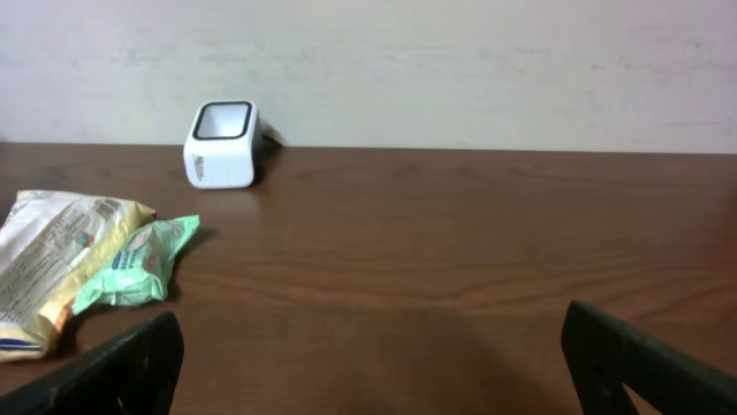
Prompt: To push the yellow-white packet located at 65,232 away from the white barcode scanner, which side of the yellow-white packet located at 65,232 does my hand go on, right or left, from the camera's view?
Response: Right

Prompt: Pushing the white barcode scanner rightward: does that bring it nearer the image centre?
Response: Yes

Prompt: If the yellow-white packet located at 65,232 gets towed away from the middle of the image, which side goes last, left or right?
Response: Right

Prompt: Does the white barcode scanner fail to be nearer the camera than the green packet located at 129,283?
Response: Yes

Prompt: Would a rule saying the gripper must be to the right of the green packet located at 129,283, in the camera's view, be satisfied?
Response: Yes

